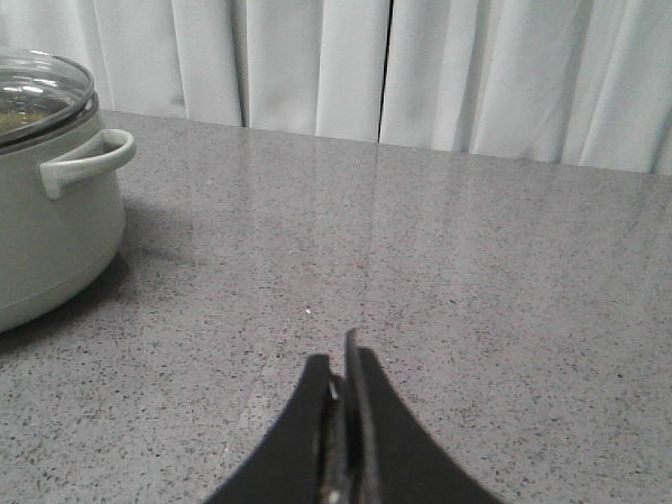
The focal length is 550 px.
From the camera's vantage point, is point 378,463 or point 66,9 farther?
point 66,9

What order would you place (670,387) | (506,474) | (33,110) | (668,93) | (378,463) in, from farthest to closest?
1. (668,93)
2. (33,110)
3. (670,387)
4. (506,474)
5. (378,463)

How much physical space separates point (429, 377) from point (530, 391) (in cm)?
6.5

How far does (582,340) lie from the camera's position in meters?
0.414

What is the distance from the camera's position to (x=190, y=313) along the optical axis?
0.416 metres

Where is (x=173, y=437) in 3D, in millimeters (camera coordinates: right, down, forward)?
(-93, 106, 319)

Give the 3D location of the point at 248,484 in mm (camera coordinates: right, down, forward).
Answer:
(-11, 29, 70)

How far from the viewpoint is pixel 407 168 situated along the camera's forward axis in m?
0.691

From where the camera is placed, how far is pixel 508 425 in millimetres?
339

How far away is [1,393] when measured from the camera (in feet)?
1.116

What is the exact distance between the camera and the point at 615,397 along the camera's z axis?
365mm

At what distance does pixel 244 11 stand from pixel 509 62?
0.350m

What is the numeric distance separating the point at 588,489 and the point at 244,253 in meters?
0.319

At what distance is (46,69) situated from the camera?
18.29 inches

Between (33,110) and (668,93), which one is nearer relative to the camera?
(33,110)

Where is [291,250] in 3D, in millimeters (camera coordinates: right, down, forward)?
(-41, -1, 504)

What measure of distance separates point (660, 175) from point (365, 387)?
751mm

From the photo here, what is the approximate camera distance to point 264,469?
0.074 meters

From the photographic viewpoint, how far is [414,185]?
64.7 cm

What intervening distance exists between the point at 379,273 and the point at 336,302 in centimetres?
6.0

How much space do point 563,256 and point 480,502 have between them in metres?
0.496

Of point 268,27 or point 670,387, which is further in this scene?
point 268,27

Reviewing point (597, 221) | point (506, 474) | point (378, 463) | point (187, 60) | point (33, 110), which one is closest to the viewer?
point (378, 463)
